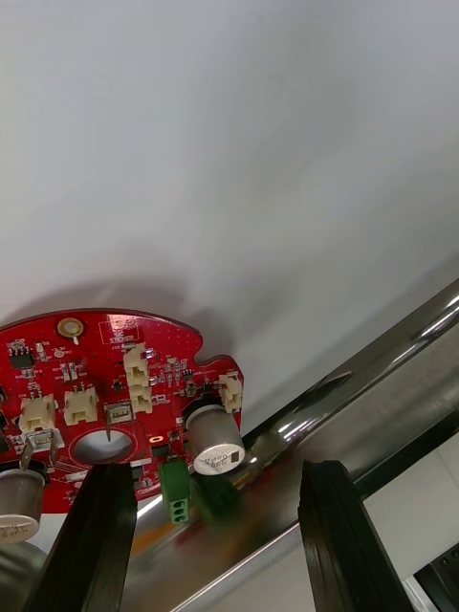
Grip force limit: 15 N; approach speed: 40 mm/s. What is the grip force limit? 15 N
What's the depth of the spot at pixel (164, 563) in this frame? The spot at pixel (164, 563) sits about 13.5 centimetres away.
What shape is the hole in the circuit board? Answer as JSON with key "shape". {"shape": "round"}
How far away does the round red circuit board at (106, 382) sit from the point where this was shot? About 10.4 centimetres.
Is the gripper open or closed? The gripper is open.
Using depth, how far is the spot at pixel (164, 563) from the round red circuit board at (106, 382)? It comes to 8.1 centimetres.
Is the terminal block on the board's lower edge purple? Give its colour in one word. Green
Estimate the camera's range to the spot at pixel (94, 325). Approximately 9.3 centimetres.
